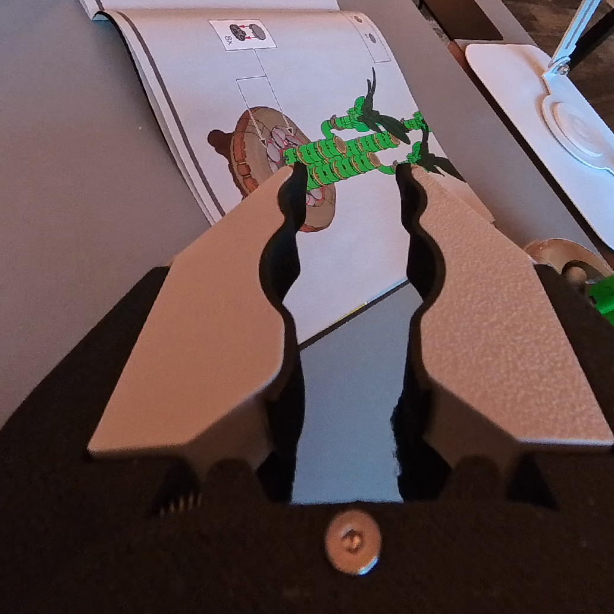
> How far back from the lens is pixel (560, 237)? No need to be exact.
about 32 centimeters
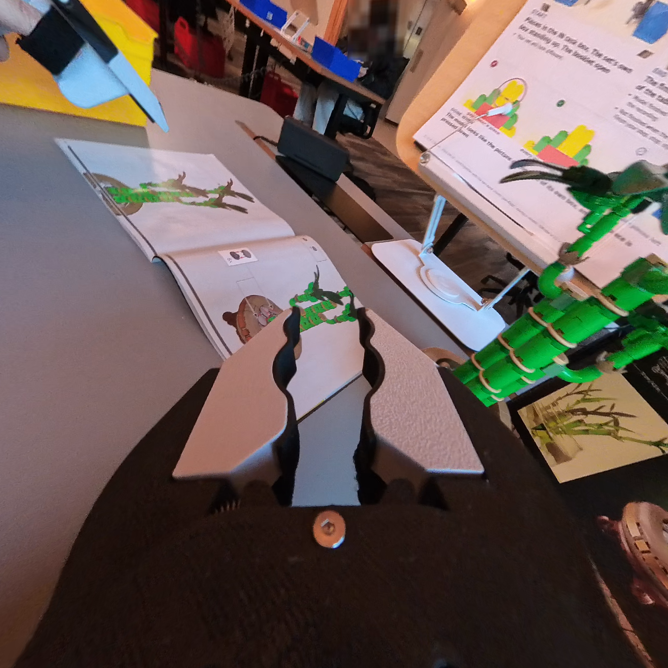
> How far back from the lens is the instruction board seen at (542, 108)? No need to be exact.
about 29 centimeters
